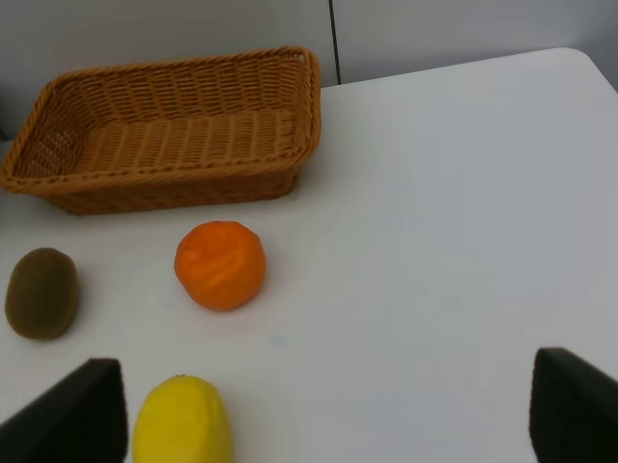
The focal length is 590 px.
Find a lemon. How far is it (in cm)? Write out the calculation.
Position in the image: (182, 422)
Edges: (137, 419), (228, 419)
Size in the image = 228 − 137 = 91 px
True size ≈ 5.5 cm
Depth = focal length × true size / size in the image = 590 × 5.5 / 91 = 35.7 cm
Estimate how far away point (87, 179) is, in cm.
51.4
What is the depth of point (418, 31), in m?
0.692
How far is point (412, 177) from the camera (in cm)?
56.4
